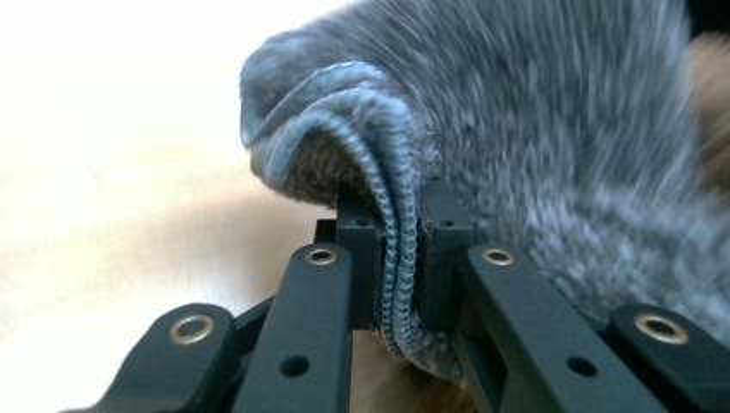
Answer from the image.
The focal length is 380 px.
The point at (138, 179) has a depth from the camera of 20 centimetres.
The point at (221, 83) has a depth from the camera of 27 centimetres.
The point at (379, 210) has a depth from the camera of 9 centimetres.
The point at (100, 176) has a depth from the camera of 20 centimetres.
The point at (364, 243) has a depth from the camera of 8 centimetres.
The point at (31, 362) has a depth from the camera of 15 centimetres.
